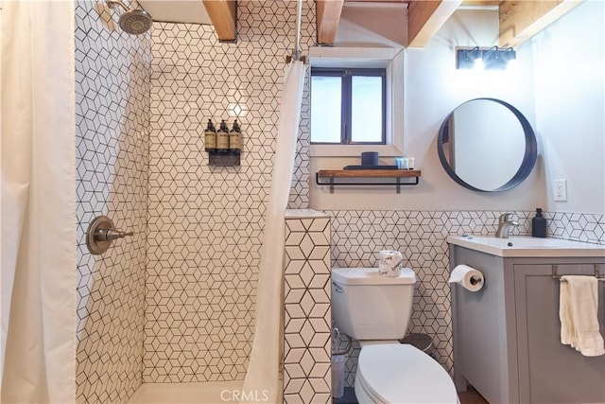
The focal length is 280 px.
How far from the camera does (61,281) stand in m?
0.91

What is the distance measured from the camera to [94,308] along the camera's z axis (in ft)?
4.21

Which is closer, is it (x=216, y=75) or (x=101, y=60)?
(x=101, y=60)

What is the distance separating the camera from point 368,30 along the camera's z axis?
1.95 metres

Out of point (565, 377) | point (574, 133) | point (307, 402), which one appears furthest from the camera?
point (574, 133)

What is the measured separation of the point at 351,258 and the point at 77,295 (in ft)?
4.79

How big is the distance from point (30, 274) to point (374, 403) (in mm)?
1328

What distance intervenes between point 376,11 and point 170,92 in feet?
4.98

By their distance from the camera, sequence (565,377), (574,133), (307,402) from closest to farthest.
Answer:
(307,402) → (565,377) → (574,133)

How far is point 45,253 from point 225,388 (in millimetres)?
1348

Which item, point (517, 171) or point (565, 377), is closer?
point (565, 377)

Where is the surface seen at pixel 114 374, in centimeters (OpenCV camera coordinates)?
(-98, 89, 145)

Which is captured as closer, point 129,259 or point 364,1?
point 129,259

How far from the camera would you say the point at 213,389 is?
1733mm

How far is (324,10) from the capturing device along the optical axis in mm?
1599

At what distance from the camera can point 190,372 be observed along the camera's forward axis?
178 centimetres

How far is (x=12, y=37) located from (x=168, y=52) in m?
1.05

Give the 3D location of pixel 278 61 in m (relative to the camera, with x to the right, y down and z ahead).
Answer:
(-0.16, -0.94, 1.88)

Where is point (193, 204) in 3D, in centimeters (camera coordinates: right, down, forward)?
(-71, 2, 181)

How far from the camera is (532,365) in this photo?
4.53 feet

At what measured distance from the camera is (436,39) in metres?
1.97

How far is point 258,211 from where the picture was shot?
6.02ft

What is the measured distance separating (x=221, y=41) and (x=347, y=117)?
3.26 feet
